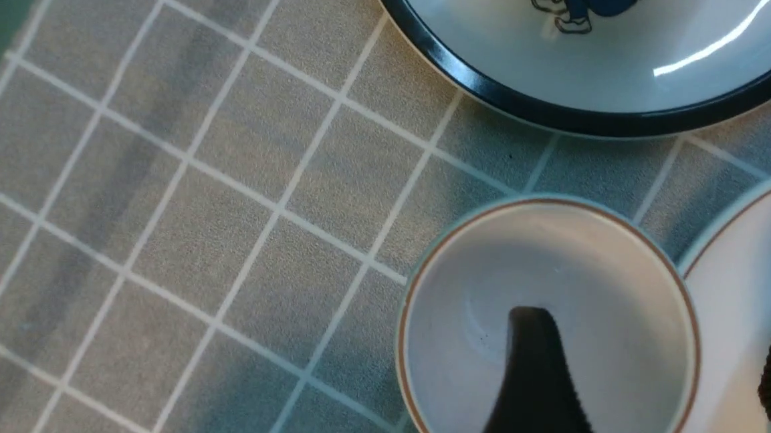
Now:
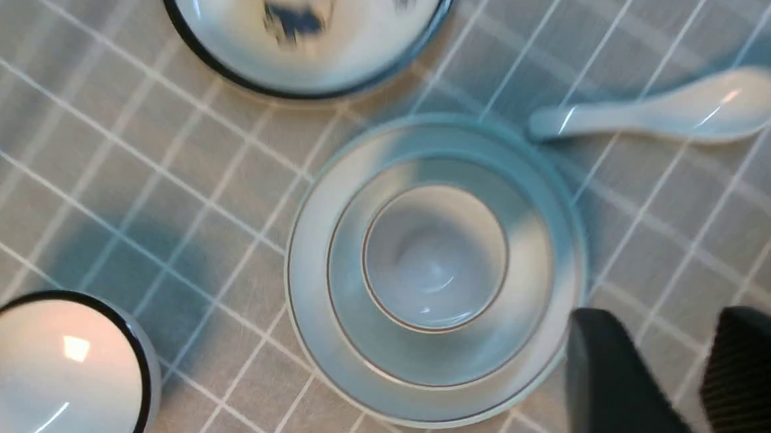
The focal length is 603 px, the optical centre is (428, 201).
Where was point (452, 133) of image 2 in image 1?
out of view
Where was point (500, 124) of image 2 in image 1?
out of view
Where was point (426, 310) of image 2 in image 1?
out of view
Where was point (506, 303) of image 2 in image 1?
out of view
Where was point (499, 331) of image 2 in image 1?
out of view
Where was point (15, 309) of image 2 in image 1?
out of view
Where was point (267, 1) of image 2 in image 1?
out of view
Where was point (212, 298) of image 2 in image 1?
out of view
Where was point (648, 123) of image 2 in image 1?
out of view
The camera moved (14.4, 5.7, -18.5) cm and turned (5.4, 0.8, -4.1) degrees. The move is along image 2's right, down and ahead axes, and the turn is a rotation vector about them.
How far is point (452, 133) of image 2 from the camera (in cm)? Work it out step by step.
In image 1: out of view, so can't triangulate
Depth: about 36.9 cm
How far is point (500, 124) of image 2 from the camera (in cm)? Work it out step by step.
In image 1: out of view, so can't triangulate
Depth: about 38.7 cm
